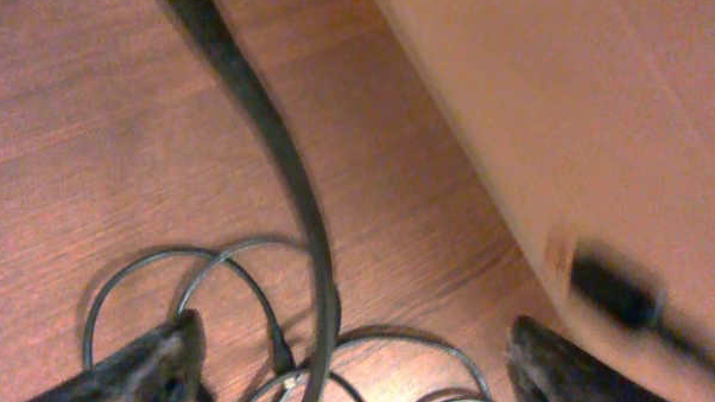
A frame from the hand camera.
**Question:** distance camera point (92,109)
(Unit: m) A rough figure will do. Leave out the unit.
**Answer:** 0.32

**Question:** How far off is point (93,202) from whoever took this picture, in m? A rough figure will do. Leave out the unit.
**Answer:** 0.31

**Question:** is point (656,148) further away than 0.53 m from cam
**Answer:** no

**Question:** For point (388,374) and point (200,331), whose distance to the camera is larger?
**Answer:** point (388,374)

**Question:** Using depth, how far is point (200,331) from point (656,148), in m? A rough figure will do. Leave out the unit.
**Answer:** 0.28

